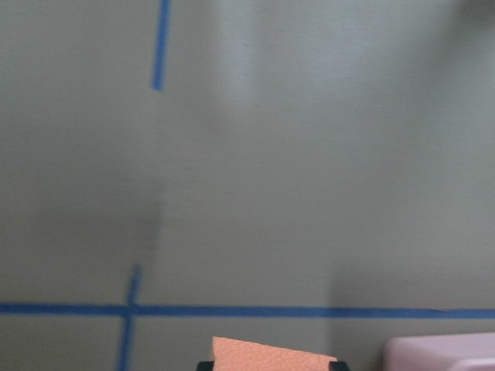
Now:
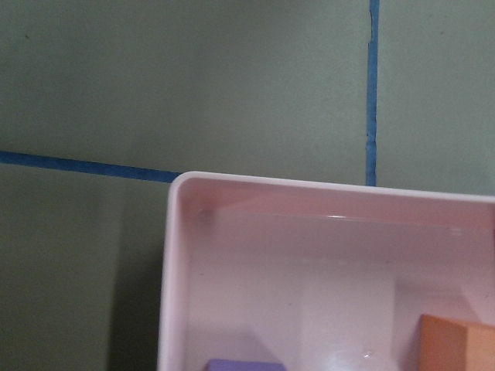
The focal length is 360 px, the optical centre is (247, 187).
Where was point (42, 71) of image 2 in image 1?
[257, 224]
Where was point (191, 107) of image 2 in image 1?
[390, 244]
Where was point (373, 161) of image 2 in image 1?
out of view
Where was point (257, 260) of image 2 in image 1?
out of view
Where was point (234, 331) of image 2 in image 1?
out of view
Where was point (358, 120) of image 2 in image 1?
out of view
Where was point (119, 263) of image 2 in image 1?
out of view
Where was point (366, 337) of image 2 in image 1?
out of view
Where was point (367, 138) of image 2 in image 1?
out of view
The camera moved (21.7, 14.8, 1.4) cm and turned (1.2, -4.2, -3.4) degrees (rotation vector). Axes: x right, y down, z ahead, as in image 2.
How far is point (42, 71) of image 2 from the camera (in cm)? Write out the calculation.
Same point in image 1: (257, 224)
Lens distortion: small
Corrected for the turn = (257, 224) rotated by (-1.2, 4.2, 3.4) degrees = (281, 233)
Parallax in x = 281 - 42 = 239 px
Pixels from centre = 281 - 247 = 34 px
Depth = (focal length · move right - pixels from centre · move ahead) / parallax = (360 · 21.7 - 34 · 1.4) / 239 = (7812 - 47.6) / 239 = 7764.4 / 239 = 32.5 cm
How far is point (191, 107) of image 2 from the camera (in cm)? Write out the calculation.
Same point in image 1: (390, 244)
Lens distortion: small
Corrected for the turn = (390, 244) rotated by (-1.2, 4.2, 3.4) degrees = (418, 263)
Parallax in x = 418 - 191 = 227 px
Pixels from centre = 418 - 247 = 171 px
Depth = (focal length · move right - pixels from centre · move ahead) / parallax = (360 · 21.7 - 171 · 1.4) / 227 = (7812 - 239.4) / 227 = 7572.6 / 227 = 33.4 cm
